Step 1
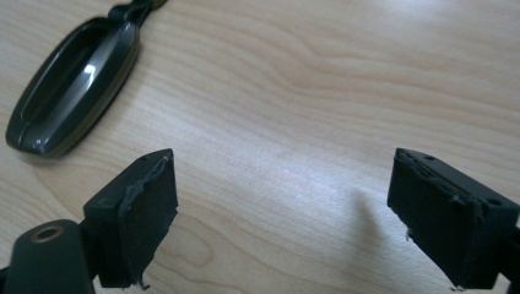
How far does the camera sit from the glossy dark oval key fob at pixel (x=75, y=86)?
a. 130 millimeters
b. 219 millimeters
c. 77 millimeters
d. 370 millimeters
a.

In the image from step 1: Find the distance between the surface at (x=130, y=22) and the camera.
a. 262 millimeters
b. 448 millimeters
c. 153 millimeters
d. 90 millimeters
c.

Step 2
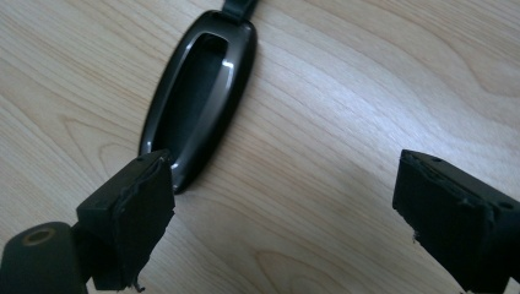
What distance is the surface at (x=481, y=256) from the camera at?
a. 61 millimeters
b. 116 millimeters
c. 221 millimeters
a.

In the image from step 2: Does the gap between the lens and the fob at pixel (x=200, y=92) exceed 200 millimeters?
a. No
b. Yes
a.

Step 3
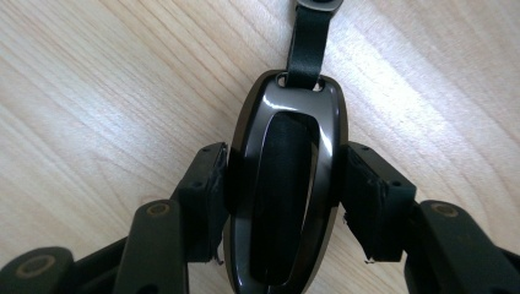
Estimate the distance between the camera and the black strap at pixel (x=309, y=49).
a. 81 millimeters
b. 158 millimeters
a.

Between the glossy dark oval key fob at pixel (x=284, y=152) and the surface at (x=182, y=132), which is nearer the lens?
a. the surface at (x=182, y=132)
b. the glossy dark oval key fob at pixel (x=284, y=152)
b.

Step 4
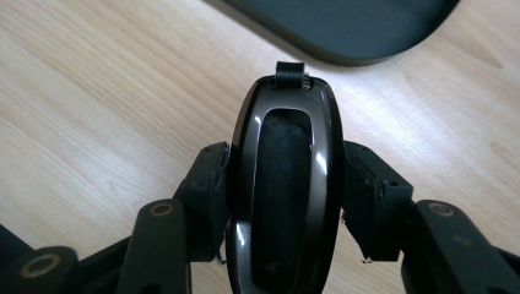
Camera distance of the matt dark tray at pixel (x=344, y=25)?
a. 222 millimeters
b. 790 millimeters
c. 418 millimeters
a.

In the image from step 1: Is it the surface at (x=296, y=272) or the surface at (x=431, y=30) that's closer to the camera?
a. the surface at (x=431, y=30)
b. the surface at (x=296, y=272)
b.

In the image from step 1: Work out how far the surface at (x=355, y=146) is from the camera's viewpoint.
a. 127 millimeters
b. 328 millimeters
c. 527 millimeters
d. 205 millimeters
a.

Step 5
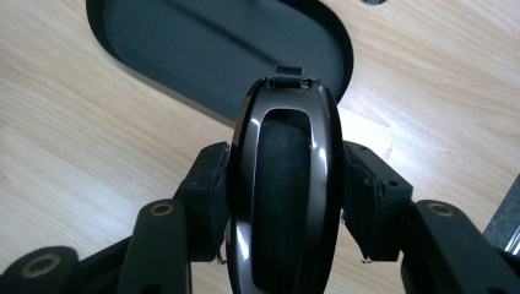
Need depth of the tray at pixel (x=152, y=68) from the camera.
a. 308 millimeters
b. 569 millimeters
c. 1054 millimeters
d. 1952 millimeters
a.

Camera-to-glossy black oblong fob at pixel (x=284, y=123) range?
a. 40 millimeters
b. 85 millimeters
b.

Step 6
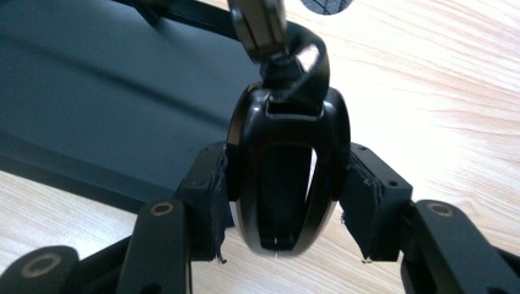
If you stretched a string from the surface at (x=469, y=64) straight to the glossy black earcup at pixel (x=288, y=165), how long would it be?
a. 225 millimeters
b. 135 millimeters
a.

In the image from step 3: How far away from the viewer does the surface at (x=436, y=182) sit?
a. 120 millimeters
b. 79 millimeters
a.

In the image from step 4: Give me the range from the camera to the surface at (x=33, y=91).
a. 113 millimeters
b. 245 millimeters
b.

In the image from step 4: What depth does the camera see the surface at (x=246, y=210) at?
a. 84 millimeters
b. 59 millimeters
a.

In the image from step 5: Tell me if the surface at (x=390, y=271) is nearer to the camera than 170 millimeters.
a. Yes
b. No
b.

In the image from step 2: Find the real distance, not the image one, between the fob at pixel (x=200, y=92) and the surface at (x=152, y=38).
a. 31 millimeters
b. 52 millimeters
b.

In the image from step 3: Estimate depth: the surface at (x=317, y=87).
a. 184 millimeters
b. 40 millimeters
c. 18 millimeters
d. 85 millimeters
d.

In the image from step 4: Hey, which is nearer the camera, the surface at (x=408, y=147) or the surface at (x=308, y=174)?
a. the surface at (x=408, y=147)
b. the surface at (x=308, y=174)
b.

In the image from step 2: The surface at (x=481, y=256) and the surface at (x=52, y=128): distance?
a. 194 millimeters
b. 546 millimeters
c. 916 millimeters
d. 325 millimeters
a.

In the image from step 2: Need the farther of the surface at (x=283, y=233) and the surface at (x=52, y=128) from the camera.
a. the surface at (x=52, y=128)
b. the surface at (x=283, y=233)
a.

